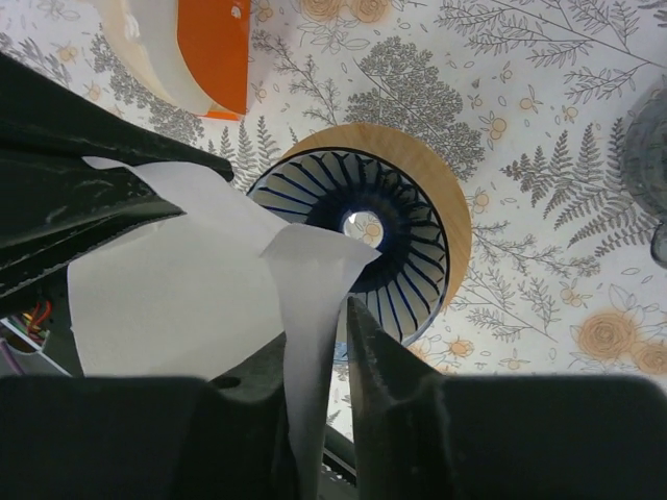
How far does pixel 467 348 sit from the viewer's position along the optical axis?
0.369 m

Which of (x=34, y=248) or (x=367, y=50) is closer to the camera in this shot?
(x=34, y=248)

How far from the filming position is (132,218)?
120 mm

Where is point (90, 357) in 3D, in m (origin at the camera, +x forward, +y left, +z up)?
(0.131, 0.080, -0.034)

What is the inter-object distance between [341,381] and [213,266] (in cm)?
30.1

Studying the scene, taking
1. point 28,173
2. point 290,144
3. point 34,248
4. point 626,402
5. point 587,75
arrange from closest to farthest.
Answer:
point 626,402 → point 28,173 → point 34,248 → point 587,75 → point 290,144

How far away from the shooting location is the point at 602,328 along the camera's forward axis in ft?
1.104

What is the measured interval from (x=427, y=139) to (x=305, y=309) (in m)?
0.257

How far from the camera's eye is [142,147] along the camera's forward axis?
97 mm

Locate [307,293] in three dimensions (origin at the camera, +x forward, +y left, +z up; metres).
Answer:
(0.130, 0.009, -0.012)

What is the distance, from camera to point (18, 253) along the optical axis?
0.094 metres

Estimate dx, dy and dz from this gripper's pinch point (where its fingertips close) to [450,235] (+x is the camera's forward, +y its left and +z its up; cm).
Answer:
(5.8, -5.9, 2.9)

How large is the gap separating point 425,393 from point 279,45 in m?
0.371

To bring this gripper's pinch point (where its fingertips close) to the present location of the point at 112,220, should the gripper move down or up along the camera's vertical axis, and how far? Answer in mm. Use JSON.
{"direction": "up", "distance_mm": 29}

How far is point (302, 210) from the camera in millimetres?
212

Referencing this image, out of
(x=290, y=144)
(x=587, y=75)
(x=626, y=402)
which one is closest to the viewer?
(x=626, y=402)

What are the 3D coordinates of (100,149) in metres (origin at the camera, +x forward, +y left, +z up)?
(0.088, 0.051, 0.023)

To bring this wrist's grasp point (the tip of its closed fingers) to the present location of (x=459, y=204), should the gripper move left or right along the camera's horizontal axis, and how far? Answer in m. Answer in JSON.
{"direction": "right", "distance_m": 0.063}

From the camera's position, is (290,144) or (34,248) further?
(290,144)

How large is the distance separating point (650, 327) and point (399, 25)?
1.040ft

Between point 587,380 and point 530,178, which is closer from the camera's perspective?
point 587,380

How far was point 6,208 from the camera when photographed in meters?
0.070

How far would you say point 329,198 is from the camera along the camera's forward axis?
21.2cm

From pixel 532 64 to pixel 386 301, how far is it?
0.767ft

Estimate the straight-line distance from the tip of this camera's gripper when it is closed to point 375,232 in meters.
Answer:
0.203

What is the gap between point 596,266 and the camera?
32.7 cm

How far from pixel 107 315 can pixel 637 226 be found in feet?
1.181
